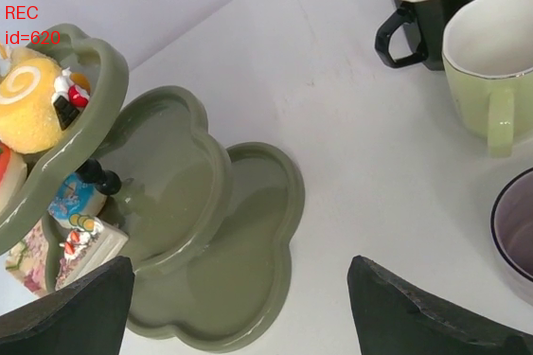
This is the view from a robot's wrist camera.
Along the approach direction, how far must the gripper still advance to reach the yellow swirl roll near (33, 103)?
131 mm
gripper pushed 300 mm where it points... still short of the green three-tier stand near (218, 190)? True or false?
False
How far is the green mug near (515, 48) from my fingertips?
312 mm
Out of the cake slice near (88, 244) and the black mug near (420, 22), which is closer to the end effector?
The cake slice
